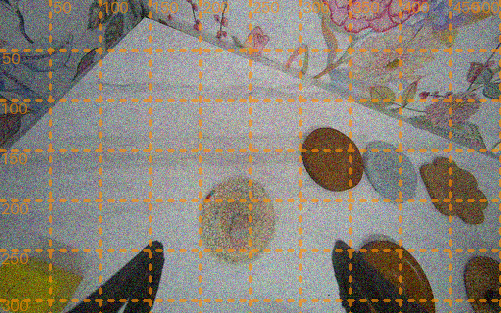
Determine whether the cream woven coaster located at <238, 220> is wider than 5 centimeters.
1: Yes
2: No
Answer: 1
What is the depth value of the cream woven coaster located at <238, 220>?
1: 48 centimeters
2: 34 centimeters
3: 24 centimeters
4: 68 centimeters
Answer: 3
